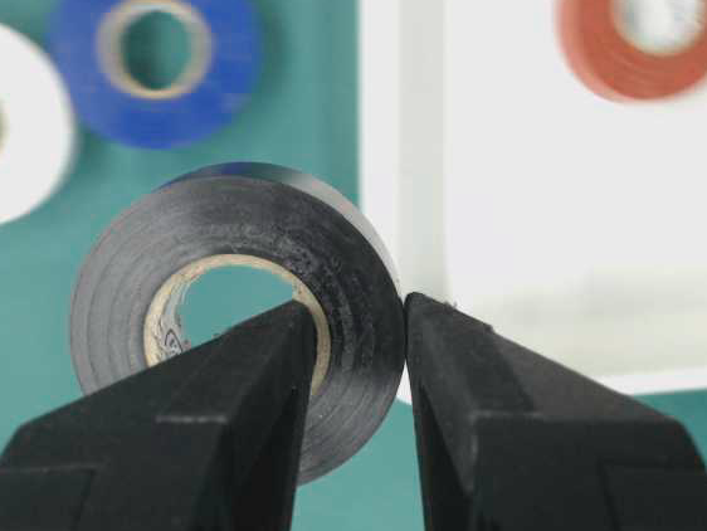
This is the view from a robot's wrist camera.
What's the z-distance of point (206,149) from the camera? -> It's roughly 31.8 centimetres from the lens.
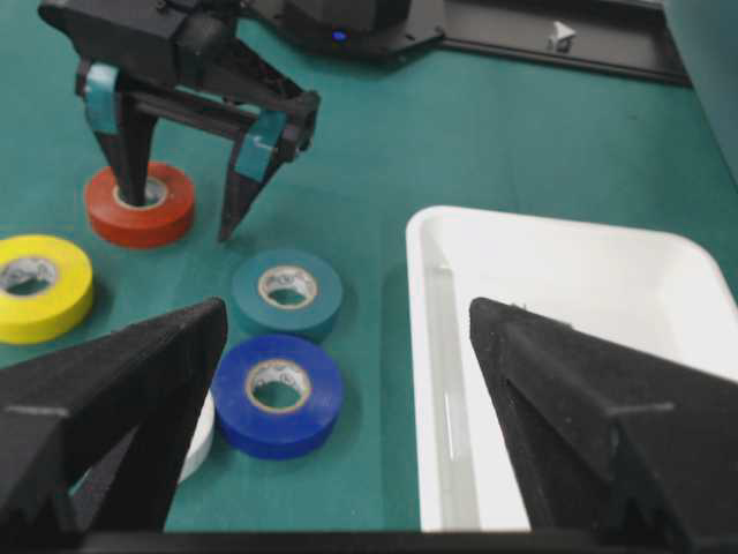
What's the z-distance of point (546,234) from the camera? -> It's roughly 51.2 centimetres from the lens.
